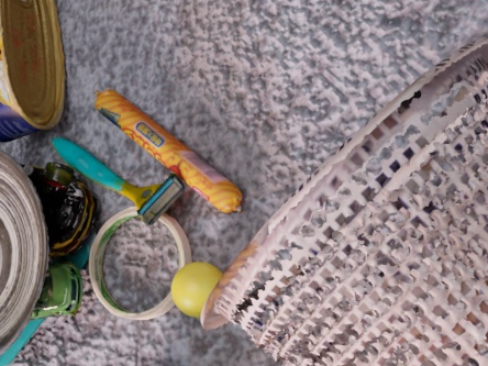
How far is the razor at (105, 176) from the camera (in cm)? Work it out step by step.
Opposite edges: (57, 137), (161, 215)
Physical span across the line of sight: about 10.1 cm
Span in the image = sqrt((161 - 57)^2 + (215 - 137)^2) = 130 px
Focal length: about 1010 px
Depth = focal length * physical span / span in the image = 1010 * 10.1 / 130 = 78.5 cm
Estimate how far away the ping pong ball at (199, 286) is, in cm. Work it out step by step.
Opposite edges: (211, 263), (184, 314)
Physical span across the line of sight: about 4.1 cm
Span in the image = sqrt((211 - 184)^2 + (314 - 263)^2) = 58 px
Depth = focal length * physical span / span in the image = 1010 * 4.1 / 58 = 71.4 cm
